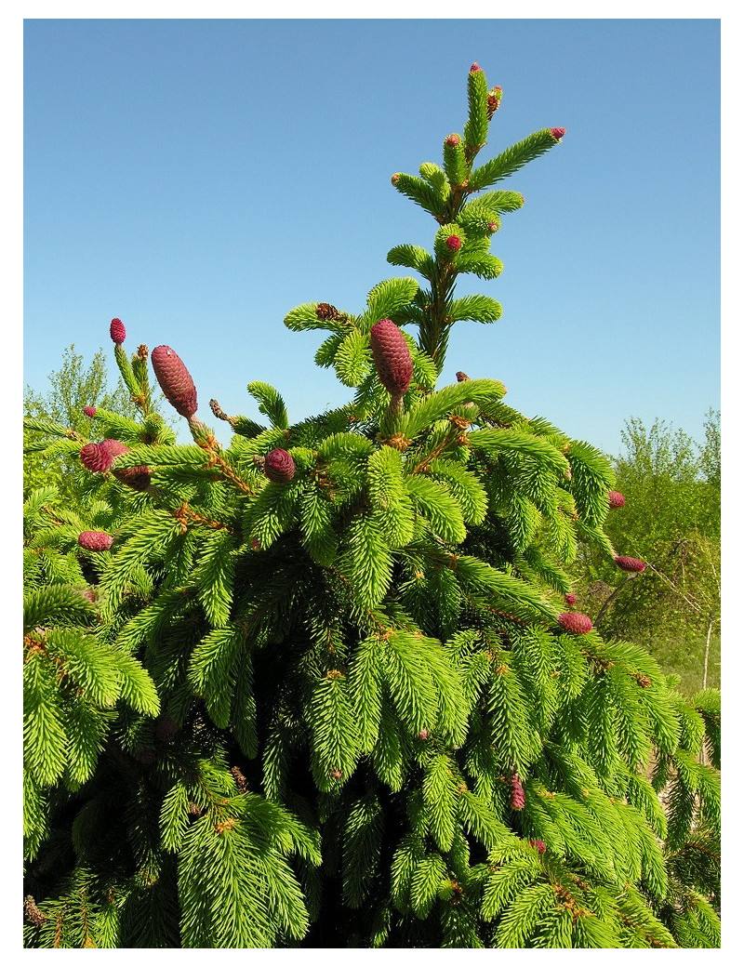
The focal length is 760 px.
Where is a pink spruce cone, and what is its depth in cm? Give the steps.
Pixel: (391, 357)
Endpoints: (381, 319), (401, 395)
Size in pixels = sqrt((401 - 381)^2 + (395 - 319)^2) = 79 px
Physical size ≈ 6.1 cm
Depth = focal length * physical size / size in pixels = 760 * 6.1 / 79 = 58.7 cm
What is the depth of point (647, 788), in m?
0.86
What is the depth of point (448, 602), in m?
0.73
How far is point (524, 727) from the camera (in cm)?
69.4
